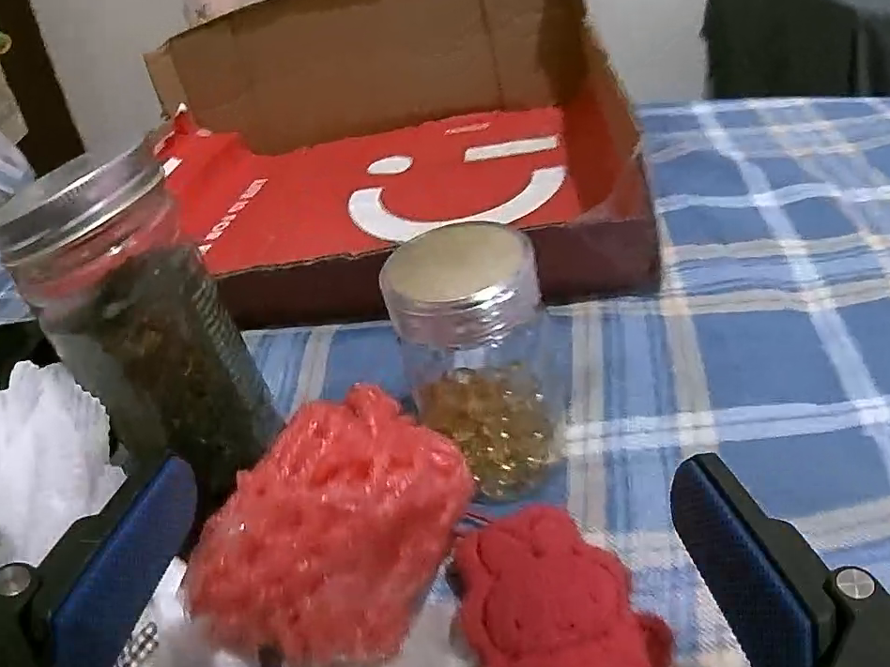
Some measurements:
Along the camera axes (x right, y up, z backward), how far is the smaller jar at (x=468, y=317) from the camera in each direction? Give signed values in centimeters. (0.9, -0.6, -13.7)
